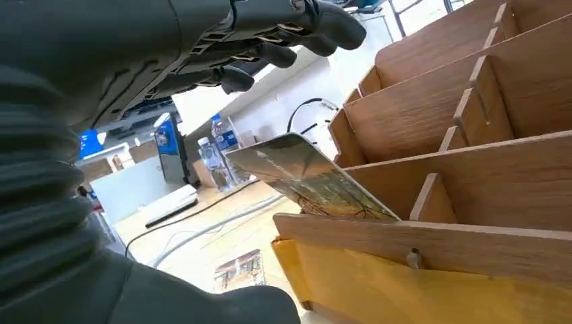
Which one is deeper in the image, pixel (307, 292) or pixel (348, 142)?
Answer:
pixel (348, 142)
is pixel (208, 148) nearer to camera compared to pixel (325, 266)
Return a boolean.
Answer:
False
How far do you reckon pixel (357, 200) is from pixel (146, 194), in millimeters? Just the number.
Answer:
1564
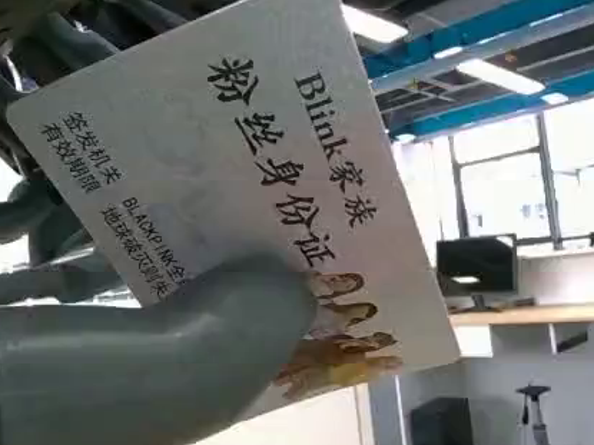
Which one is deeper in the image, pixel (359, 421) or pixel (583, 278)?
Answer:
pixel (583, 278)
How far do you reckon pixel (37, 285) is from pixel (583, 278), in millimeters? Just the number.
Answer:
2299
